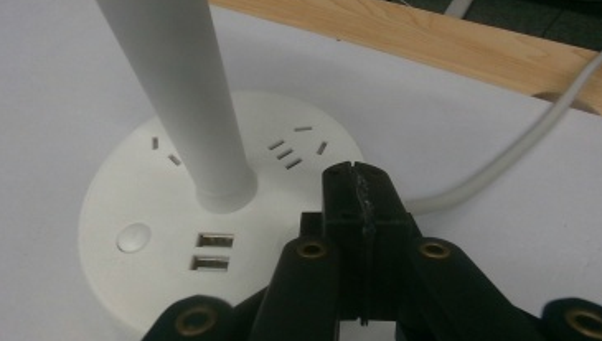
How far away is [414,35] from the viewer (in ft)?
0.927

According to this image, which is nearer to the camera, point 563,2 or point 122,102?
point 122,102

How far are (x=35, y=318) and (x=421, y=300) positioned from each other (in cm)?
15.7

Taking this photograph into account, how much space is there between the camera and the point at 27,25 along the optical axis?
0.275 meters

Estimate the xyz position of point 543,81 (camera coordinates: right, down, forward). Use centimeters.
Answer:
(17.0, -6.3, 24.4)

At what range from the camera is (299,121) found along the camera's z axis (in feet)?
0.534

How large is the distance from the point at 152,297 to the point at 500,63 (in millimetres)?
268

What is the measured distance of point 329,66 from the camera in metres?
0.231

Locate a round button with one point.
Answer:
[132,238]

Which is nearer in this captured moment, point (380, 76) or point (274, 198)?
point (274, 198)

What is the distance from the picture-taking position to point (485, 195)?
0.554 feet

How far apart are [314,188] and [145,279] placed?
68 mm

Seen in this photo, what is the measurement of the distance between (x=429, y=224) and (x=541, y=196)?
0.195 feet

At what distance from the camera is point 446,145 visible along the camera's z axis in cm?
18.8

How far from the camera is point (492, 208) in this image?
0.164 metres

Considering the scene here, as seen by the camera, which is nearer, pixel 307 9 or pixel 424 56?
pixel 424 56

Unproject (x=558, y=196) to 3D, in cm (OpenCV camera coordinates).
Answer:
(12.5, 1.3, 16.7)

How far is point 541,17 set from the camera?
1.376m

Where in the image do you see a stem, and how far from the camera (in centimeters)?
[177,83], 9.1 centimeters
